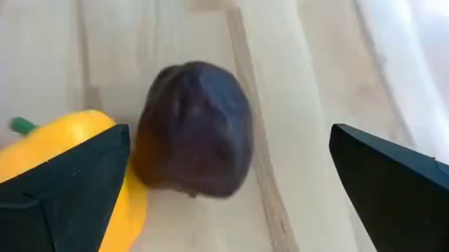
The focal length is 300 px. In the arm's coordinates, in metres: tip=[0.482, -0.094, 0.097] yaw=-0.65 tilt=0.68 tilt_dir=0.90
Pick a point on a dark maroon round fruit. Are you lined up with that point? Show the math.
Dark maroon round fruit: pixel (194, 149)
Spot straight below the gripper: (230, 154)
Error right in the picture ≈ -0.017 m
Error up in the picture ≈ 0.001 m
Picture right, in the arm's axes = (cos(yaw), sin(yaw)) = (cos(-0.65), sin(-0.65)) = (0.796, -0.605)
Picture up, in the arm's axes = (-sin(yaw), cos(yaw)) = (0.605, 0.796)
Move = error right × picture right + error up × picture up = -0.017 × (0.796, -0.605) + 0.001 × (0.605, 0.796) = (-0.013, 0.011) m
Goal = tip + move = (0.482, -0.094) + (-0.013, 0.011) = (0.469, -0.083) m
Distance to move = √((-0.013)² + 0.011²) = 0.017 m
Lined up (within 0.02 m)? 0.017 < 0.02, so yes
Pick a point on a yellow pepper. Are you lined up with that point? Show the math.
Yellow pepper: pixel (54, 137)
Spot straight below the gripper: (230, 154)
Error right in the picture ≈ -0.079 m
Error up in the picture ≈ 0.005 m
Picture right, in the arm's axes = (cos(yaw), sin(yaw)) = (cos(-0.65), sin(-0.65)) = (0.796, -0.605)
Picture up, in the arm's axes = (-sin(yaw), cos(yaw)) = (0.605, 0.796)
Move = error right × picture right + error up × picture up = -0.079 × (0.796, -0.605) + 0.005 × (0.605, 0.796) = (-0.060, 0.052) m
Goal = tip + move = (0.482, -0.094) + (-0.060, 0.052) = (0.422, -0.042) m
Distance to move = √((-0.060)² + 0.052²) = 0.079 m
Lined up (within 0.02 m)? 0.079 ≥ 0.02, so no
